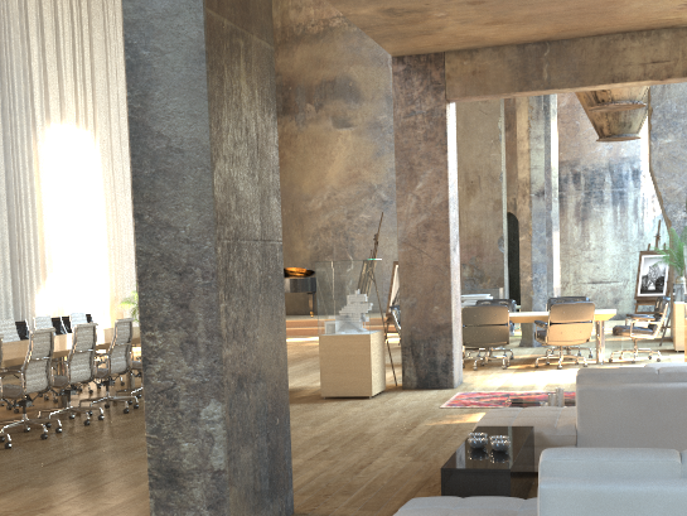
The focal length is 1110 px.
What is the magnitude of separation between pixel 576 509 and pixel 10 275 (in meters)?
16.7

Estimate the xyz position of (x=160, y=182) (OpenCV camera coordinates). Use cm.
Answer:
(-92, -38, 559)

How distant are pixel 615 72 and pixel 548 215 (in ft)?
27.0

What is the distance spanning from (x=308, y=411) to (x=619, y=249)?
15872 mm

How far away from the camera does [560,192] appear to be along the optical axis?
25.9m

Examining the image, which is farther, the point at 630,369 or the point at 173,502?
the point at 630,369

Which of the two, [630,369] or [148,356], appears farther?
[630,369]

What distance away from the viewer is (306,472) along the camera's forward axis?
7.92 meters

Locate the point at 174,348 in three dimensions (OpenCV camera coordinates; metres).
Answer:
(-0.86, 0.46, 5.58)

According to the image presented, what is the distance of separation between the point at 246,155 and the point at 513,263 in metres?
21.4

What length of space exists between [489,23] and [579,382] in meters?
5.20

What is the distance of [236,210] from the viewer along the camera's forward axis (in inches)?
230

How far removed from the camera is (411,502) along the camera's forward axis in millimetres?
5134

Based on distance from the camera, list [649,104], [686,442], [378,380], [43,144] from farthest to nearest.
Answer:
[43,144], [649,104], [378,380], [686,442]

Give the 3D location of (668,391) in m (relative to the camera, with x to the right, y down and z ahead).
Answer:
(2.09, 0.87, 7.24)

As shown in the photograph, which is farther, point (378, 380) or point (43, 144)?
point (43, 144)

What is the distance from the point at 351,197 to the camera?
27.1 metres

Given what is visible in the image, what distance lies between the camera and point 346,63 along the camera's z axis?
89.0 feet

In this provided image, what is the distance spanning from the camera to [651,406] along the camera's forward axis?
726 cm

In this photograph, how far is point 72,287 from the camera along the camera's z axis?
70.6ft

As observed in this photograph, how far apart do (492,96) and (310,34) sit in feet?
49.4

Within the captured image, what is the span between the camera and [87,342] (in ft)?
36.5

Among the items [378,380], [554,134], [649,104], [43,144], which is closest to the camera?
[378,380]
